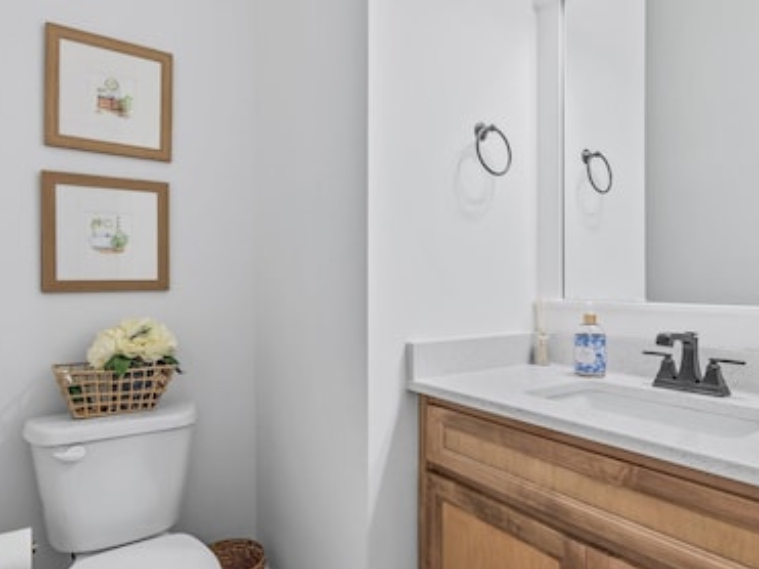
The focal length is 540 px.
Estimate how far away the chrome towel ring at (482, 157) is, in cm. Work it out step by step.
Edge pixels: (492, 123), (492, 177)
Real size ≈ 16.2 cm
Apparent size = 177 − 123 = 54 px
Distance = focal length × real size / apparent size = 540 × 16.2 / 54 = 162.0 cm
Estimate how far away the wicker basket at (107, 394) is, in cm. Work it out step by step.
Edge pixels: (53, 373), (178, 373)
Real size ≈ 34.8 cm
Apparent size = 178 − 53 = 125 px
Distance = focal length × real size / apparent size = 540 × 34.8 / 125 = 150.3 cm
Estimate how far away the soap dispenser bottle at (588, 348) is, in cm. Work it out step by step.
Edge pixels: (589, 311), (589, 377)
Real size ≈ 18.1 cm
Apparent size = 377 − 311 = 66 px
Distance = focal length × real size / apparent size = 540 × 18.1 / 66 = 148.1 cm
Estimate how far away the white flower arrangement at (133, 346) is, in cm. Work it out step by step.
Edge pixels: (87, 349), (178, 347)
Real size ≈ 26.2 cm
Apparent size = √((178 − 87)² + (349 − 347)²) = 91 px
Distance = focal length × real size / apparent size = 540 × 26.2 / 91 = 155.5 cm
